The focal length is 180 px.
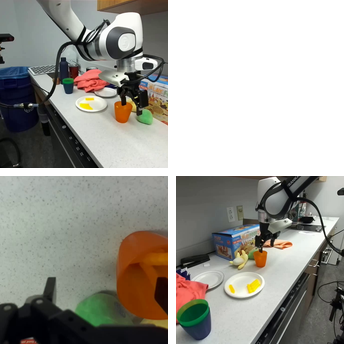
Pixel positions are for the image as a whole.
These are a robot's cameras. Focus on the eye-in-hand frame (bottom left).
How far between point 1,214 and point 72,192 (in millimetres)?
91

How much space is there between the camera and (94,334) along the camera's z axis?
0.263ft

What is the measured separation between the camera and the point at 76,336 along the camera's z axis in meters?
0.08

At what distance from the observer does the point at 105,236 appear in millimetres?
228

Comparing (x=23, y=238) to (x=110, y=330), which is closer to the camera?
(x=110, y=330)

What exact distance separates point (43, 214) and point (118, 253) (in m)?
0.10

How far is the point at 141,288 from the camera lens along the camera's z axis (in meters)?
0.21

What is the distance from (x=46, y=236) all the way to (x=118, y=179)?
0.343 ft

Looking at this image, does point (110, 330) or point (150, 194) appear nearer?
point (110, 330)

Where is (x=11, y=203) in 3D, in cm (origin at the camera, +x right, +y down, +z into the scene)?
(-8.6, -6.7, 21.1)

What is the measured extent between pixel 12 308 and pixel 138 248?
4.74 inches

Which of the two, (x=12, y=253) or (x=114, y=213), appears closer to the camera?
(x=114, y=213)

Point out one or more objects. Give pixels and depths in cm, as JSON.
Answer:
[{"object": "speckled white counter", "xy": [8, 232], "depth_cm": 22.8}]

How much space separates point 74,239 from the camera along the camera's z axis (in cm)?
23.1

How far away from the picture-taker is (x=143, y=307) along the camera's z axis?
190mm

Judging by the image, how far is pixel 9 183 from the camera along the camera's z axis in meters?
0.20

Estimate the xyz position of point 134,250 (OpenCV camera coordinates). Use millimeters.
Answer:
(47, -9, 173)

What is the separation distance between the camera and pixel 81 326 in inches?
3.43
